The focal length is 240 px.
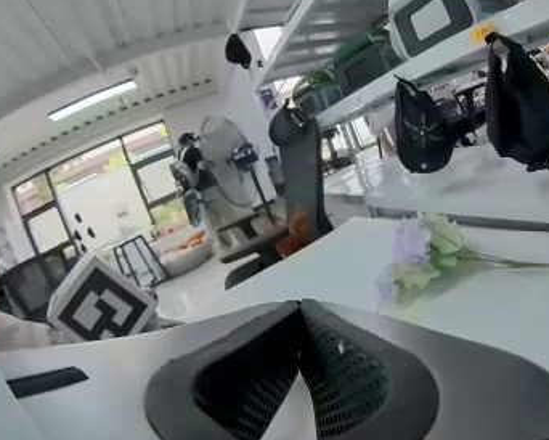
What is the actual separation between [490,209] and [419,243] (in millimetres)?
378

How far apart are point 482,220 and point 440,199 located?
13.5cm

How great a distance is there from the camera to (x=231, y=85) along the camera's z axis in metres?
4.119

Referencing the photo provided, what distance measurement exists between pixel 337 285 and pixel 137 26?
10.294 feet

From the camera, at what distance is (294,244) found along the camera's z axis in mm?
962

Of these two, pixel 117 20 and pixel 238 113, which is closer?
pixel 117 20

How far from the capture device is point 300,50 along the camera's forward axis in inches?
43.34

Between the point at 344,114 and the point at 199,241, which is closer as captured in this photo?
the point at 344,114

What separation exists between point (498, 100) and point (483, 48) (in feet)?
0.413

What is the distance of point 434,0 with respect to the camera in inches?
14.59

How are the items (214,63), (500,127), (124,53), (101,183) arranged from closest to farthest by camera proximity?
(500,127), (124,53), (214,63), (101,183)

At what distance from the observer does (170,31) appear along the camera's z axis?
90.52 inches

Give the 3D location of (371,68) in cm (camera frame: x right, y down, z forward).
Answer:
(35.1, -55.0, 73.3)

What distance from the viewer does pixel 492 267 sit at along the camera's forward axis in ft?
0.906

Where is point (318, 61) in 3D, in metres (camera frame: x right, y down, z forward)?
(0.284, -1.053, 1.387)

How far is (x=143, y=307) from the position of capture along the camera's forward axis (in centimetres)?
17.8

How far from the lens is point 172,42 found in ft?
7.822
